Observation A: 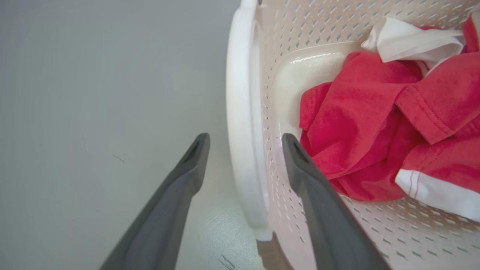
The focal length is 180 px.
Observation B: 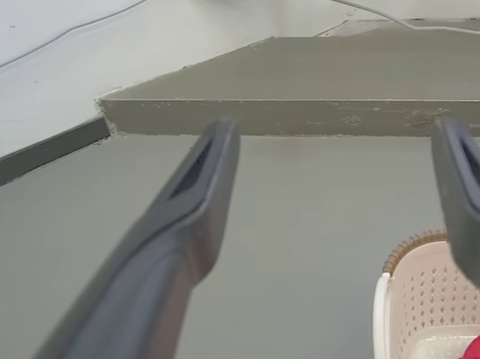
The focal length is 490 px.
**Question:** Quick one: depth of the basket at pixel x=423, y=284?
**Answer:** Around 50.1 centimeters.

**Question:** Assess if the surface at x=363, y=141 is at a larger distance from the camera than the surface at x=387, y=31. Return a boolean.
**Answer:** false

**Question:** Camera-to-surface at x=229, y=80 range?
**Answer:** Somewhere near 88.1 centimeters.

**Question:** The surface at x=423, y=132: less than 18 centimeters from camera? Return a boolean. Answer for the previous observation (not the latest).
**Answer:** true

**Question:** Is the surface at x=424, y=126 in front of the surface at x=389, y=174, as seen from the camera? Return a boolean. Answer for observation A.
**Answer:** true

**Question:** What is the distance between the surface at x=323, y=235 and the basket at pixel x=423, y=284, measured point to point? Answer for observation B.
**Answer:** Roughly 19.0 centimeters.

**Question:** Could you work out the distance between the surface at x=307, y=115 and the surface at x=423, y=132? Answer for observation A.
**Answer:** Close to 9.0 centimeters.

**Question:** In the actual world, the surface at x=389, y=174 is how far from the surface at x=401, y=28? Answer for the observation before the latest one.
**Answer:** That's roughly 12.8 centimeters.

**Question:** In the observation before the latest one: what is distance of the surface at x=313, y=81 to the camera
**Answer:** About 20.2 centimeters from the camera.

